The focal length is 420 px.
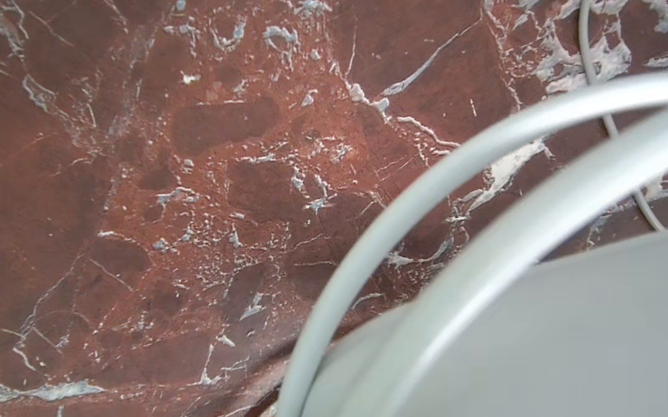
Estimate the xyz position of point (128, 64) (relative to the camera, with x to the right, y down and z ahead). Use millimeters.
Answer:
(-99, -64, 193)

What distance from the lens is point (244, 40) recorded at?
0.663 ft

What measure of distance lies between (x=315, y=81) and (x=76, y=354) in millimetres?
178

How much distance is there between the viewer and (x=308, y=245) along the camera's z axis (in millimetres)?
217

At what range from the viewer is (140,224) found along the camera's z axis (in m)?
0.200

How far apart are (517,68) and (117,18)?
0.656 ft

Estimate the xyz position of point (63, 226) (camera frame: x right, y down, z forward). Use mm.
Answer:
(-135, 8, 194)

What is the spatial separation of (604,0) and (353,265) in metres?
0.227

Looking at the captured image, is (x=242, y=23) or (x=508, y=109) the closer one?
(x=242, y=23)

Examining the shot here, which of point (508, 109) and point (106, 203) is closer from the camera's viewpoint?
point (106, 203)

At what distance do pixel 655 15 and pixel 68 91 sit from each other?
299 millimetres

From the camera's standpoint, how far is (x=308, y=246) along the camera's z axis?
0.217m

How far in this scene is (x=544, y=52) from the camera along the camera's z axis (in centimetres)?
23.0

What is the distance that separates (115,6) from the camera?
190mm

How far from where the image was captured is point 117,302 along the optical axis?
0.201 metres

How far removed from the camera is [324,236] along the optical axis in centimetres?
21.8

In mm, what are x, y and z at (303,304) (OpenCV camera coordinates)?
(-17, 47, 220)

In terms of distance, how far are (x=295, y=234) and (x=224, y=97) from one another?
0.073 meters

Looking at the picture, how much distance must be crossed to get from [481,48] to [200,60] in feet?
0.462

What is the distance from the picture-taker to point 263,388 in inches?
8.65

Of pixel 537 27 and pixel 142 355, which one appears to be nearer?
pixel 142 355
